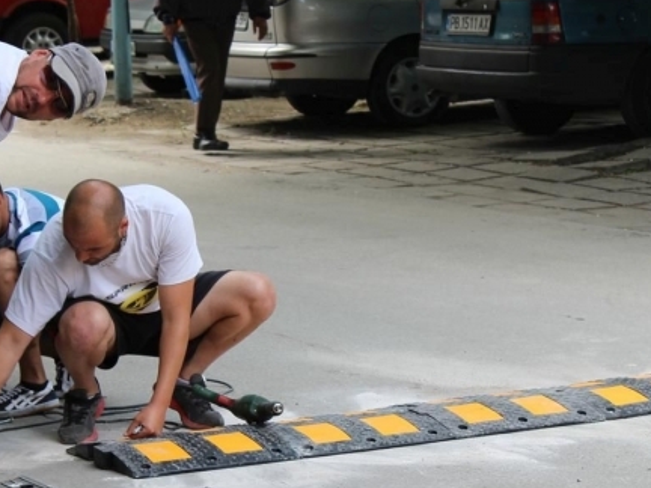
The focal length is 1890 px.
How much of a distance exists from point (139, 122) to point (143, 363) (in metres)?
9.03

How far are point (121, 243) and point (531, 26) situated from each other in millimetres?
7888

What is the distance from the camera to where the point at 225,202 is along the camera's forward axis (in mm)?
12286

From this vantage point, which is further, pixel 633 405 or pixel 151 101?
pixel 151 101

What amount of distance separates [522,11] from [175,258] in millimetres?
7876

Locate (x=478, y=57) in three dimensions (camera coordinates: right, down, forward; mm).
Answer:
(1129, -1375, 14093)

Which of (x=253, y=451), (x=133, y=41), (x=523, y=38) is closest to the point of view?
(x=253, y=451)

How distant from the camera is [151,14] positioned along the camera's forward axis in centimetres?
1767

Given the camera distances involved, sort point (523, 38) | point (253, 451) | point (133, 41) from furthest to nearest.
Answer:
point (133, 41), point (523, 38), point (253, 451)

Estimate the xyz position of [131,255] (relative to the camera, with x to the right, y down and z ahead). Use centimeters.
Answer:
(-66, 4, 642)

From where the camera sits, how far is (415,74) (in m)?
16.1

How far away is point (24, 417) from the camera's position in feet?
22.7

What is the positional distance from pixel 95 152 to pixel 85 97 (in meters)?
9.53

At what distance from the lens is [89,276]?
6.46m

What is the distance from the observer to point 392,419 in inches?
262

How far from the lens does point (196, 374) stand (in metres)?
6.79

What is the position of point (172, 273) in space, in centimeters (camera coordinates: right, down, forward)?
(-52, 10, 640)

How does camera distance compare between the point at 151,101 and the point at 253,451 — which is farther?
the point at 151,101

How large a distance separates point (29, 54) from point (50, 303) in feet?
3.66

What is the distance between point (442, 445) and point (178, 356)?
37.2 inches

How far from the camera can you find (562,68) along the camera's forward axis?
45.1ft

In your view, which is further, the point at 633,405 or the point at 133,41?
the point at 133,41

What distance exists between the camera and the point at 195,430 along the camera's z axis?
21.9 ft
